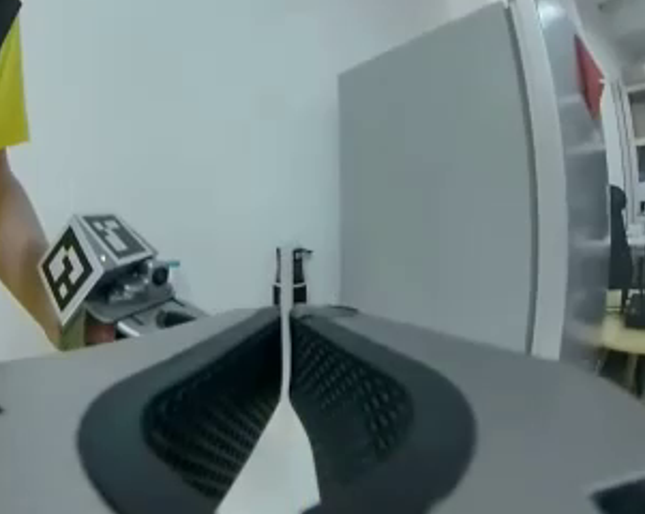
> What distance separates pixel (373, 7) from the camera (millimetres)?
about 928 millimetres
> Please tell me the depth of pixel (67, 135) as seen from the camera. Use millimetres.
about 624 millimetres
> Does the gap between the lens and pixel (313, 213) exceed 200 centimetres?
no
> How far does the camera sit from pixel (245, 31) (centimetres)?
about 76.0 centimetres
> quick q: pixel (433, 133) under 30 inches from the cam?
yes
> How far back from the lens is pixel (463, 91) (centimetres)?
about 52.0 centimetres
